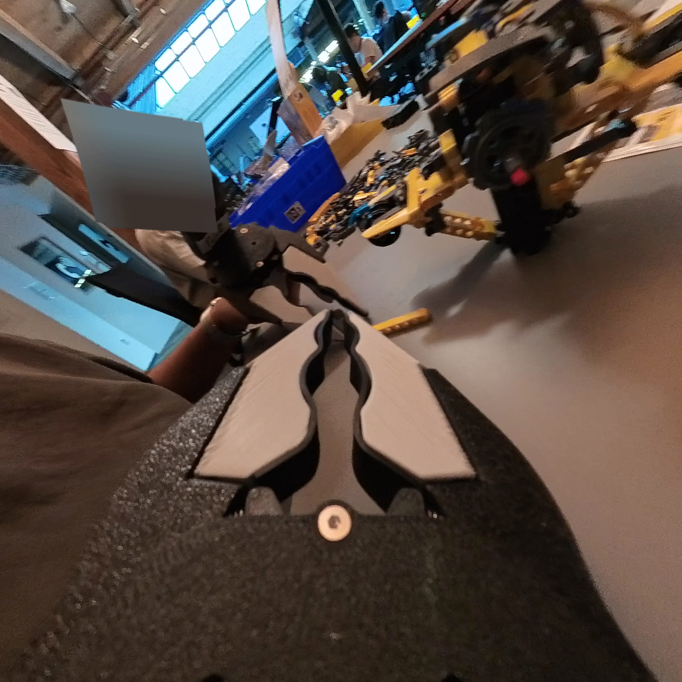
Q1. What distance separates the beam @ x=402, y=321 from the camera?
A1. The depth is 9.0 inches.

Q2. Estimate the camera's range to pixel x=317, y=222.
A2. Approximately 23.2 inches.

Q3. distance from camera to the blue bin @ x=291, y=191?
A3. 24.4 inches, roughly.

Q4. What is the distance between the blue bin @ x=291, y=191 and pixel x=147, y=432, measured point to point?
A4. They're about 21.5 inches apart.

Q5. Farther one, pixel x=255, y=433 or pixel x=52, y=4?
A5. It's pixel x=52, y=4.

